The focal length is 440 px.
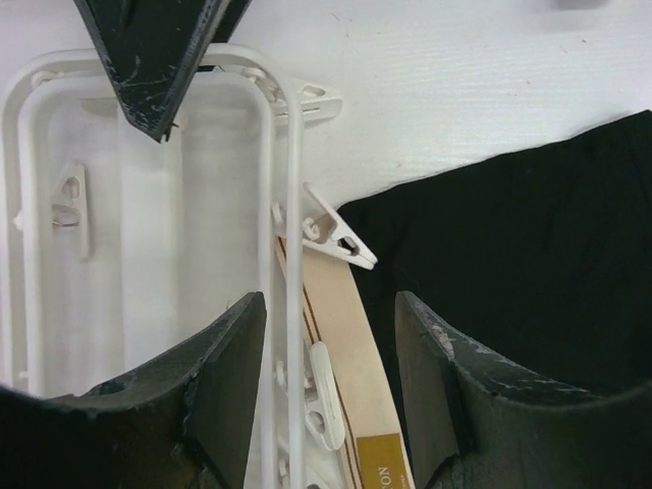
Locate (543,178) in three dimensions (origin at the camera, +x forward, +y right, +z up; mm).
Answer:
(228, 114, 35)

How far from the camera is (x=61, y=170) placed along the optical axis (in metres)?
0.247

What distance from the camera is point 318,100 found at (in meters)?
0.244

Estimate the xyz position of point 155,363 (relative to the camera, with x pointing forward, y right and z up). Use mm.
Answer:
(89, -34, -24)

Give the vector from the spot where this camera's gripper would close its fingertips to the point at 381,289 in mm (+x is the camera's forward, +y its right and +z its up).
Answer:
(78, 28, -5)

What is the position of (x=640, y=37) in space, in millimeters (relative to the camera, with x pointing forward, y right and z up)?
(235, 172, 113)

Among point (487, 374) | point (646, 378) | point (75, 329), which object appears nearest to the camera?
point (487, 374)

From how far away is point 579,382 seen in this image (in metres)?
0.218

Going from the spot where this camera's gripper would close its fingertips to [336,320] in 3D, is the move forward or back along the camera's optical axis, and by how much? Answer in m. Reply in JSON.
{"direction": "forward", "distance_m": 0.077}

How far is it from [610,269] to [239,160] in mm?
204

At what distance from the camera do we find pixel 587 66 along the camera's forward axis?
0.773 ft

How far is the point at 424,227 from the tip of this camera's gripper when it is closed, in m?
0.098

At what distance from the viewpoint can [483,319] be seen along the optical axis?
0.224 m

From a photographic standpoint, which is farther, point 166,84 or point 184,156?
point 184,156

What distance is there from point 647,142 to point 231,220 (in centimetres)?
22.6

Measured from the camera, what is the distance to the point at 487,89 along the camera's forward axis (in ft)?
0.781

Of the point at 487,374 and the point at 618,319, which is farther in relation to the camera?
the point at 618,319

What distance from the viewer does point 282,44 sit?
248mm

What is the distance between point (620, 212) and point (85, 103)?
299 millimetres

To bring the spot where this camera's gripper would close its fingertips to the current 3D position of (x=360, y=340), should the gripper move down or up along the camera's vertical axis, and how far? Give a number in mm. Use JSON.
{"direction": "down", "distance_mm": 30}

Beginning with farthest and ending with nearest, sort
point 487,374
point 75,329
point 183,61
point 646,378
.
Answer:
point 75,329 → point 646,378 → point 183,61 → point 487,374

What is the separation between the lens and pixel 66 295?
0.805ft

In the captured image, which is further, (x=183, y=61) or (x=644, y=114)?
(x=644, y=114)

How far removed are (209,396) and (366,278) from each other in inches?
6.03

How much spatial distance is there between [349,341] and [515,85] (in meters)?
0.165

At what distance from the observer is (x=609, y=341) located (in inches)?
8.62

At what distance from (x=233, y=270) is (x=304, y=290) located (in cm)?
4.2
